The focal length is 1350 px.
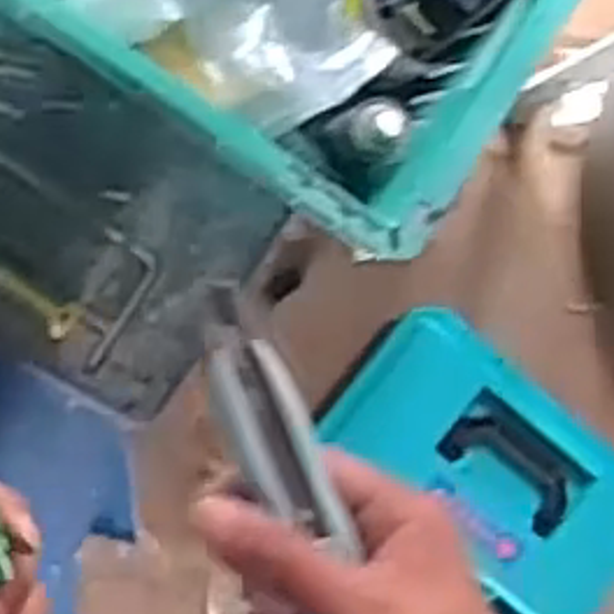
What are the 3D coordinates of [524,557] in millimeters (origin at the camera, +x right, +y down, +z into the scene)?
(195, 226, 1256)

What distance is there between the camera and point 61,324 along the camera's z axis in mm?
1181

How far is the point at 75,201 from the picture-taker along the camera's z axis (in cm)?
117.0

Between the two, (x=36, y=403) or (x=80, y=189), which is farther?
(x=36, y=403)

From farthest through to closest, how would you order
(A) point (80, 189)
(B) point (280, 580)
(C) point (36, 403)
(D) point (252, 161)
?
(C) point (36, 403) > (A) point (80, 189) > (D) point (252, 161) > (B) point (280, 580)

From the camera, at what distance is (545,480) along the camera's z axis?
125.2cm

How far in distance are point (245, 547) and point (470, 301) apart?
3.237 ft

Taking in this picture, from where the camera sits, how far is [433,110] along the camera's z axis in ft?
3.582

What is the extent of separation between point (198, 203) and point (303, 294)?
20.1 centimetres

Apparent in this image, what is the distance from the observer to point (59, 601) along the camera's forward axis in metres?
1.332

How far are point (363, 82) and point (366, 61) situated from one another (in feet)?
0.060

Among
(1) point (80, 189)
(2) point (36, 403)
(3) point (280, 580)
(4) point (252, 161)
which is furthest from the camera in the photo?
(2) point (36, 403)

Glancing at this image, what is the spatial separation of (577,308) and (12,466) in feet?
1.960

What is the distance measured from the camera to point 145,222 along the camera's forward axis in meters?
1.195

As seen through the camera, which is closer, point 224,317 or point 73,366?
point 224,317

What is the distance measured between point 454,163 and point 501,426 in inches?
12.13

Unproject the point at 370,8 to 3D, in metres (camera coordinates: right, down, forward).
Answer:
(0.051, -0.241, 1.087)

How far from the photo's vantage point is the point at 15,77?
3.884 ft

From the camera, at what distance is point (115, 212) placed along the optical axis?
1.183m

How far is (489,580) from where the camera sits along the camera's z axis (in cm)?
126.2

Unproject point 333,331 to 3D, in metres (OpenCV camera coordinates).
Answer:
(0.026, 0.024, 1.373)

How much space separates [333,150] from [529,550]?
412mm

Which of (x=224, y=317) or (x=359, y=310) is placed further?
(x=359, y=310)
